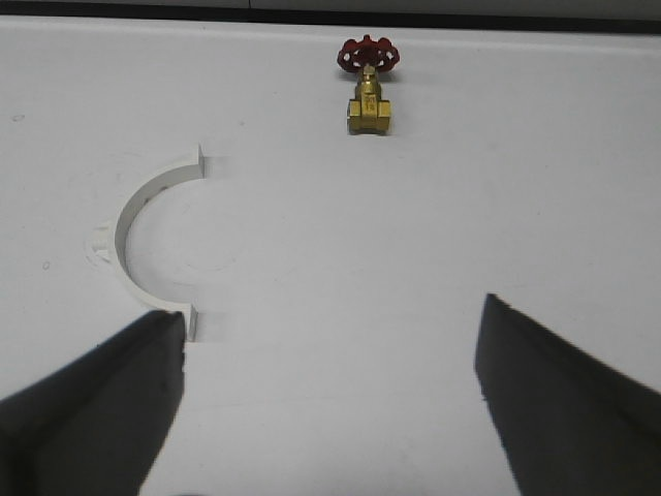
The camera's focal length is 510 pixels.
Q: How much deeper does the spot at (252, 31) sit in the image than the spot at (304, 194)? Reply in plain English.
A: By about 73 millimetres.
Q: Camera distance of the spot at (86, 367)? Reply in plain English.
A: I'd estimate 83 millimetres.
Q: depth of the spot at (69, 422)
Reply in plain English.
A: It's 69 millimetres away.
Q: How far off is the spot at (187, 120) from the spot at (506, 82)? Reply in plain English.
A: About 285 millimetres.
Q: Find the depth of the spot at (187, 120). Reply in plain English.
A: Depth: 428 millimetres.
Q: What's the distance from my viewpoint to the spot at (136, 350)? Reply in plain English.
A: Depth: 91 millimetres.
Q: Tell me how far into the scene the spot at (506, 82) sits, measured from the camera. Reply in plain English.
A: 461 millimetres, roughly.
Q: Compute the norm of the vector from the spot at (136, 350) to the spot at (86, 367). Reply in plain English.
A: Looks like 9 millimetres.
